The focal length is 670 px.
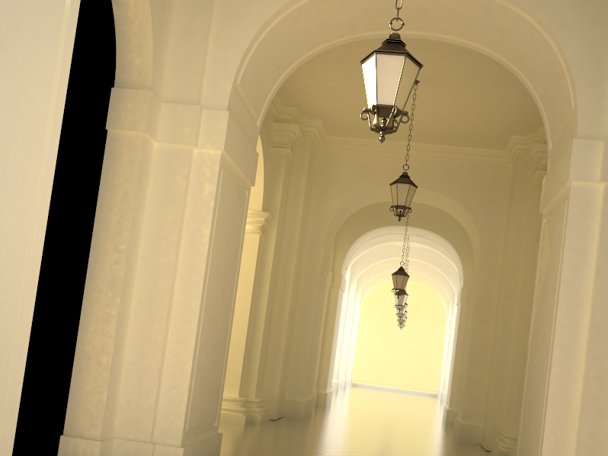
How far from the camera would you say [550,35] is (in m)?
7.08

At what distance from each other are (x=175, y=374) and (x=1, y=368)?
3.34 metres

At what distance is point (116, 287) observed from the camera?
22.1 feet

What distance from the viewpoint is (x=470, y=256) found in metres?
19.5

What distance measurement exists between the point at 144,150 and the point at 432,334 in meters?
35.8

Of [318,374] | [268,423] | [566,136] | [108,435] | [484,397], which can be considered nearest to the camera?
[108,435]

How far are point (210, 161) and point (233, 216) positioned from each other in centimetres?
90

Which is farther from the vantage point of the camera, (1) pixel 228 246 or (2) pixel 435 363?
(2) pixel 435 363

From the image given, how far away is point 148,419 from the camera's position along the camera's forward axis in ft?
22.1

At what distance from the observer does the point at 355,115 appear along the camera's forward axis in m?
14.4

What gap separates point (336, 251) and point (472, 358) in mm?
6558

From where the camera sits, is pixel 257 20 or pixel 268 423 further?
pixel 268 423

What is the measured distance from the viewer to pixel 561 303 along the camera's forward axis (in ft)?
21.2

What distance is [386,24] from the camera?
8.45 meters

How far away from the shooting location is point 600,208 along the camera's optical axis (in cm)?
658

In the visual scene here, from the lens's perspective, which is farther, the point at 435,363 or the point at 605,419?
the point at 435,363

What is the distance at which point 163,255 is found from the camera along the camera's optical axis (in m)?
7.05

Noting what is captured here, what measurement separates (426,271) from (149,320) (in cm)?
2658

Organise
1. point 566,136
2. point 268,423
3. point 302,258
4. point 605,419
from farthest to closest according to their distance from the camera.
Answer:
point 302,258
point 268,423
point 566,136
point 605,419

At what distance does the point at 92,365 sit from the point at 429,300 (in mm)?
36097

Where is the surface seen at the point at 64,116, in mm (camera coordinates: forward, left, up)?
(6253, 2159, 986)

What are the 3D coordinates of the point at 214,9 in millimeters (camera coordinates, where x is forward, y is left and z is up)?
(7623, 964, 2337)

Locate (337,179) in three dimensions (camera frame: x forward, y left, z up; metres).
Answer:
(15.88, -0.80, 1.12)
